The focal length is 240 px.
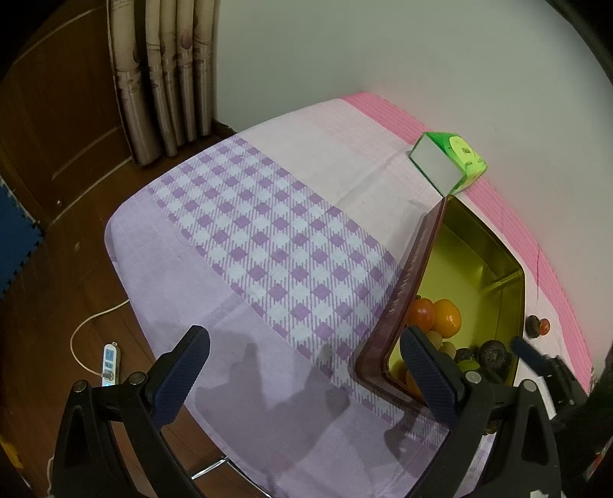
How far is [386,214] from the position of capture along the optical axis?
269 mm

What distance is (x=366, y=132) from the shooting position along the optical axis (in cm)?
35.2

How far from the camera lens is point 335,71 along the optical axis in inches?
18.75

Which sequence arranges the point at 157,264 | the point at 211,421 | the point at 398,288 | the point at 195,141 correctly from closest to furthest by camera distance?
the point at 211,421
the point at 157,264
the point at 398,288
the point at 195,141

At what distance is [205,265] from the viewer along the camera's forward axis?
197 millimetres

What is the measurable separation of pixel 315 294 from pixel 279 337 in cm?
5.0

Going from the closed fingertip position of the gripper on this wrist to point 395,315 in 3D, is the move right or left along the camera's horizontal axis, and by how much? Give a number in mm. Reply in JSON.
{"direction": "right", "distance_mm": 74}

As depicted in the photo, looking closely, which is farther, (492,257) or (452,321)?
(492,257)

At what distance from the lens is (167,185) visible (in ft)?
0.73

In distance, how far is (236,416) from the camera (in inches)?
5.91

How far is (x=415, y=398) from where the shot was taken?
14.2 centimetres

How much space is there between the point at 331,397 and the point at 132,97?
998 millimetres

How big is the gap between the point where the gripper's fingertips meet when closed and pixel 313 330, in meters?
0.07

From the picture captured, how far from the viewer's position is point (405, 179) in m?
0.32

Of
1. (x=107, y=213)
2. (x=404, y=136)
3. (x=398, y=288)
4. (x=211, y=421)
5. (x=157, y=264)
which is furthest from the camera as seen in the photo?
(x=107, y=213)

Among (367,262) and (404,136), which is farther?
(404,136)

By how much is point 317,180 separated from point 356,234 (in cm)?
8.2

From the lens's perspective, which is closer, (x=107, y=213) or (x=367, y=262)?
(x=367, y=262)

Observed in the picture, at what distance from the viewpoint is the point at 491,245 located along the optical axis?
25.5cm

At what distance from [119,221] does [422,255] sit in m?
0.31

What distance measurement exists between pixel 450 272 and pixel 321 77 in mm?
597

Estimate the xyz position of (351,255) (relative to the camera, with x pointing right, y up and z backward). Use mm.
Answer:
(46, 4, -233)

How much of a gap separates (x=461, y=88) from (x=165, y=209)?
0.58 meters

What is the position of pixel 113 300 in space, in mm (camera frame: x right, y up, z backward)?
(-650, -140, -598)

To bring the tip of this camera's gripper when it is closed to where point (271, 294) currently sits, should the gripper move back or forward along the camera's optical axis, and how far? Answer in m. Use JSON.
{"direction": "forward", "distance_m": 0.070}

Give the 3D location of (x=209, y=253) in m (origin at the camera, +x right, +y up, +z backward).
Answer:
(-0.087, 0.006, -0.203)

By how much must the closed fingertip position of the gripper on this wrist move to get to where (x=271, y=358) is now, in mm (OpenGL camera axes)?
(-27, -45, -46)
